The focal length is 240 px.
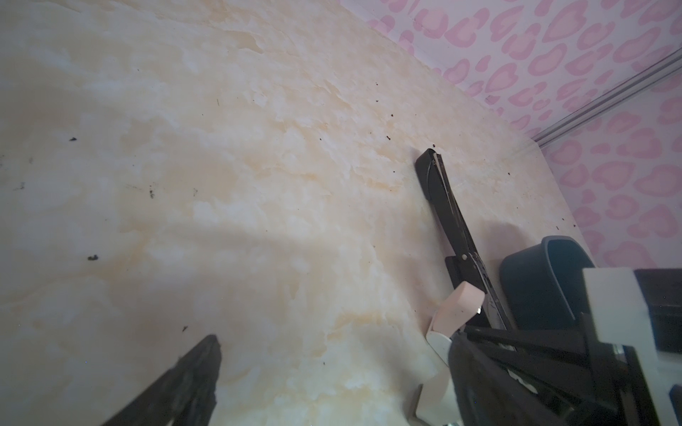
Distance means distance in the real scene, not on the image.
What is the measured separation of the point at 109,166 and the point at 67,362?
109 millimetres

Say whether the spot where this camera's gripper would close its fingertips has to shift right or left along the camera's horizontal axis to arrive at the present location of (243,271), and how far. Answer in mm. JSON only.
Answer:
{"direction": "left", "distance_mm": 64}

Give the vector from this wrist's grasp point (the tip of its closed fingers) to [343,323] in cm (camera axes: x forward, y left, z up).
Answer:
(10.5, -1.0, -3.6)

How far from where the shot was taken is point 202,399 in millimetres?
83

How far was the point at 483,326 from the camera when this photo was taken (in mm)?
263

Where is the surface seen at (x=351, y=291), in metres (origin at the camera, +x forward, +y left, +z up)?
(0.214, -0.017, -0.067)

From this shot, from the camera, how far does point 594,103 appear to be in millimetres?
651

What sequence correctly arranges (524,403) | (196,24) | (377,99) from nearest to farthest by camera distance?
1. (524,403)
2. (196,24)
3. (377,99)

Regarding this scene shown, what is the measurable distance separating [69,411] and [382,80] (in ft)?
1.50

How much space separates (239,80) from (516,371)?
1.121ft

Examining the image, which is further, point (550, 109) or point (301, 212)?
point (550, 109)

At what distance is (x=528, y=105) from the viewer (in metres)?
0.66

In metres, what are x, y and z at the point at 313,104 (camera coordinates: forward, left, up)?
(0.287, 0.022, 0.122)

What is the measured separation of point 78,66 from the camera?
6.86 inches

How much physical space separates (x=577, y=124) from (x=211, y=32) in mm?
944

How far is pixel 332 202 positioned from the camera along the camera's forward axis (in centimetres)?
24.3

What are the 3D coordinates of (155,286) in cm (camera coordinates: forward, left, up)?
(14.7, 10.9, -4.3)

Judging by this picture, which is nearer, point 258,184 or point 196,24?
point 258,184

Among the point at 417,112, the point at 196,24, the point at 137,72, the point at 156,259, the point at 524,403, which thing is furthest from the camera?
the point at 417,112

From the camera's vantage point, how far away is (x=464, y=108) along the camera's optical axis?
0.54m

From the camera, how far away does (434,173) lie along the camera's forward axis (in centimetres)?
31.6

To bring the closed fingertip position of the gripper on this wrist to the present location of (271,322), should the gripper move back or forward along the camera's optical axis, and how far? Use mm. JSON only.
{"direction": "forward", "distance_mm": 78}

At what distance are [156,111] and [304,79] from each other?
16.9cm

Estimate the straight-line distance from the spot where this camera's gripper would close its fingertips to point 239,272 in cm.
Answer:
10.5

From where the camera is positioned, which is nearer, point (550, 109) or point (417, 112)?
point (417, 112)

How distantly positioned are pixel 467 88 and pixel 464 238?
506mm

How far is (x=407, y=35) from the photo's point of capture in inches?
20.04
